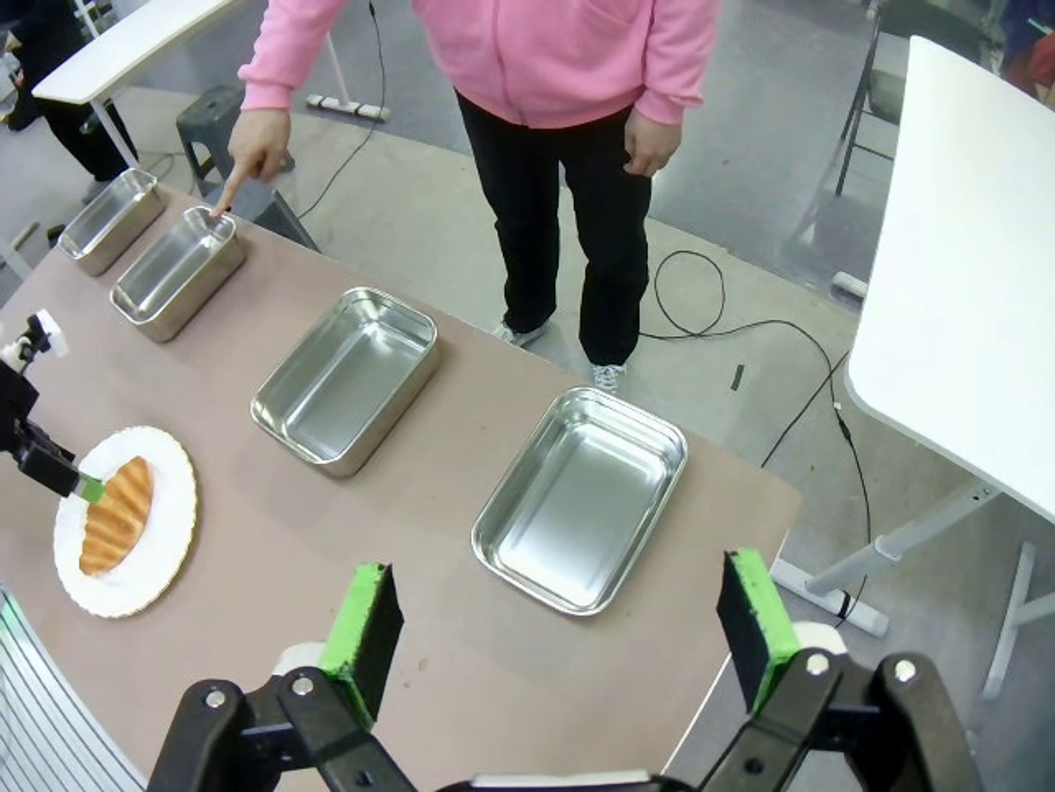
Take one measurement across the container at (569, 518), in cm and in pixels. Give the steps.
Real size ~ 13.6 cm
Edge pixels: (515, 460), (648, 536)
Size in pixels = sqrt((648 - 515)**2 + (536 - 460)**2) = 153 px
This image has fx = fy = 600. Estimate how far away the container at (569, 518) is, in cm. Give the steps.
Distance = focal length * real size / size in pixels = 600 * 13.6 / 153 = 53.3 cm
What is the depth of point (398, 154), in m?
2.248
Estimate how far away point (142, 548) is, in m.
0.532
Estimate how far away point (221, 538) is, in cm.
54.5
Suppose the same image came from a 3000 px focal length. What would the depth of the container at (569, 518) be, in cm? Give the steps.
Distance = focal length * real size / size in pixels = 3000 * 13.6 / 153 = 266.7 cm
